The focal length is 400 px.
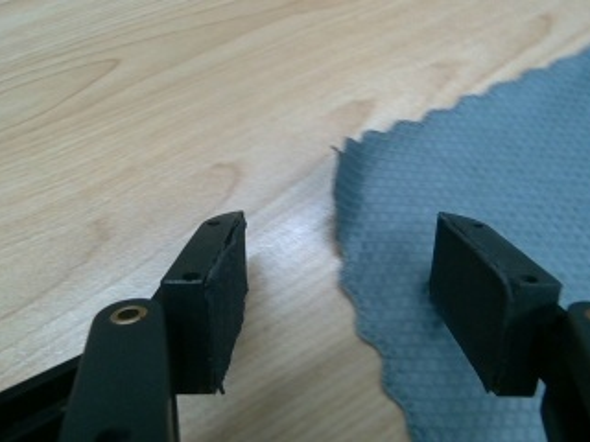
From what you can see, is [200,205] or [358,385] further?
[200,205]

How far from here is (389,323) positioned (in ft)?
0.344

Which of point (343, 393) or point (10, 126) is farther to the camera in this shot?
point (10, 126)

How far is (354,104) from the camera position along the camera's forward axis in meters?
0.136

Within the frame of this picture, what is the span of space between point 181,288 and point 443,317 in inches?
2.67

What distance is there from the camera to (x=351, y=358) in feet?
0.332

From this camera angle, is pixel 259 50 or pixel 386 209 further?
pixel 259 50

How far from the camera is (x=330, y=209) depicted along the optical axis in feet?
0.391

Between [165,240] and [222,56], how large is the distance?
0.241 feet

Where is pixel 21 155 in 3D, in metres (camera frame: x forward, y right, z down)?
(0.129, -0.088, -0.021)

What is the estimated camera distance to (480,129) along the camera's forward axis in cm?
13.1

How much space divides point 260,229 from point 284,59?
0.222ft

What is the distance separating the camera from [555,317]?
0.066 metres

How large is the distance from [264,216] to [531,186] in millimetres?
82

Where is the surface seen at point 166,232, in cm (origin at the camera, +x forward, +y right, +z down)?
(11.7, -3.7, 0.3)

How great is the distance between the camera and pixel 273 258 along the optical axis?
11.3 centimetres

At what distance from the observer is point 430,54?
0.477ft

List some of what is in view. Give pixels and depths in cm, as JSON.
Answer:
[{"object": "cloth", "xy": [557, 155], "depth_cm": 12.6}]
